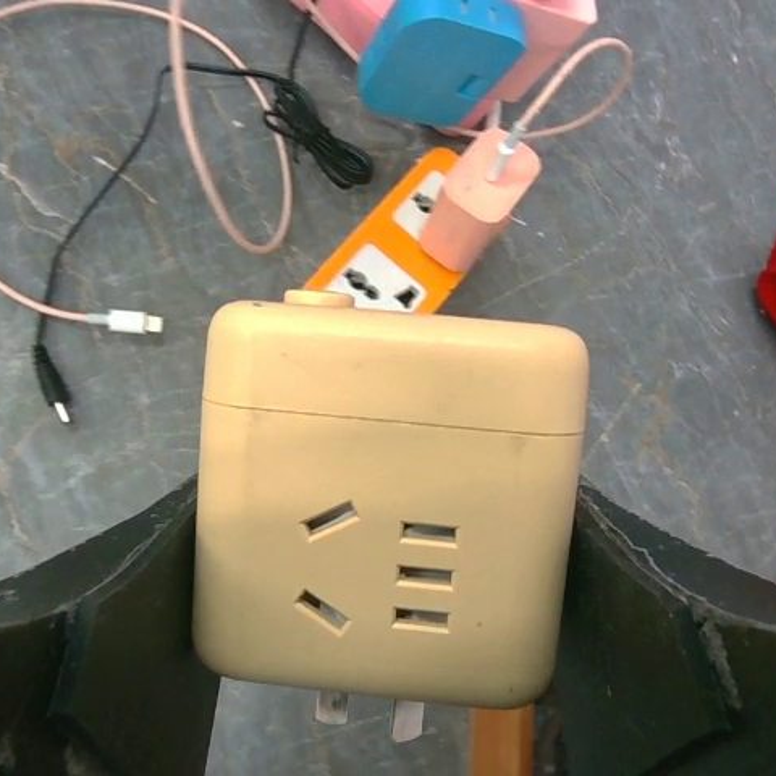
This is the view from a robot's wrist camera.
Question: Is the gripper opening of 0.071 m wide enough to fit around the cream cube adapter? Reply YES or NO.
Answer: YES.

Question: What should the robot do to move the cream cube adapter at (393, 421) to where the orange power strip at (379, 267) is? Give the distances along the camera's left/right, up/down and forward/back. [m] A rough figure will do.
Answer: left: 0.01; up: 0.06; forward: 0.20

